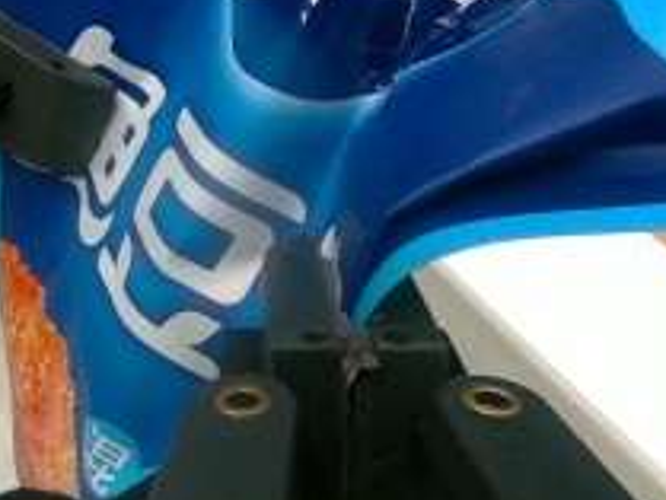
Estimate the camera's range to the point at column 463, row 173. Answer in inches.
approximately 3.4 inches
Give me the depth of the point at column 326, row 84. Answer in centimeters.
approximately 10.3 centimeters
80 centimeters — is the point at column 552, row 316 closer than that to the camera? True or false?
true
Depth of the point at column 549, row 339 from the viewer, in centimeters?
approximately 32.5 centimeters
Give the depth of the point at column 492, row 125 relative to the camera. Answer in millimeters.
approximately 86 millimeters
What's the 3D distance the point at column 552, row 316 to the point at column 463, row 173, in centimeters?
approximately 26.7 centimeters
